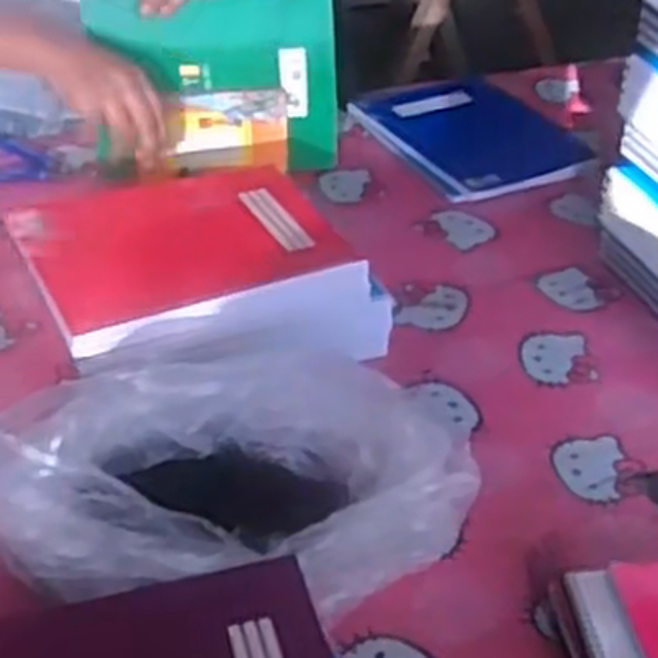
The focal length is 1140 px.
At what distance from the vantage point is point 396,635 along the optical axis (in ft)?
2.563

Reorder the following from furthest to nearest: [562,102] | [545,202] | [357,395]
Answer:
[562,102], [545,202], [357,395]

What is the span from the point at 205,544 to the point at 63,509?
94 millimetres

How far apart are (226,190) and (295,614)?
0.562 meters

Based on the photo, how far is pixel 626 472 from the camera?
3.027 ft

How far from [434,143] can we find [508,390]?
0.487 metres

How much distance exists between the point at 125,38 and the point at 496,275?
451 mm

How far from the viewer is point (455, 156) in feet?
4.577

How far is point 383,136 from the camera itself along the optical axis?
4.679 ft

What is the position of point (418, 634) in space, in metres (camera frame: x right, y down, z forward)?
(0.062, 0.213, 0.782)

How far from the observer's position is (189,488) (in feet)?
3.257

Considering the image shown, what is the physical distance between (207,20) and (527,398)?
54.2 cm

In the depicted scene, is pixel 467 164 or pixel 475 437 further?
pixel 467 164

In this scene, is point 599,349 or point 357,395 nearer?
point 357,395

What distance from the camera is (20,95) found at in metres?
1.422

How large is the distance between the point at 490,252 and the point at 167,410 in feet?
1.598

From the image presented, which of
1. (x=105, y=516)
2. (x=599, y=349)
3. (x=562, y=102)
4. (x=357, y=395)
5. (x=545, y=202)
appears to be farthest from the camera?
(x=562, y=102)

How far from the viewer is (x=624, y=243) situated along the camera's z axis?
46.56 inches

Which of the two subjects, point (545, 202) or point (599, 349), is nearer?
point (599, 349)

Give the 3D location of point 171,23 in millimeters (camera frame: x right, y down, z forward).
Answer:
(-158, -312, 1237)

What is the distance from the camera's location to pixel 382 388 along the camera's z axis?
85.8 centimetres

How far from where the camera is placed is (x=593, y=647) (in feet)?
2.387

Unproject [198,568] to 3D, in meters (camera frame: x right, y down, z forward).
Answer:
(-0.085, 0.158, 0.758)
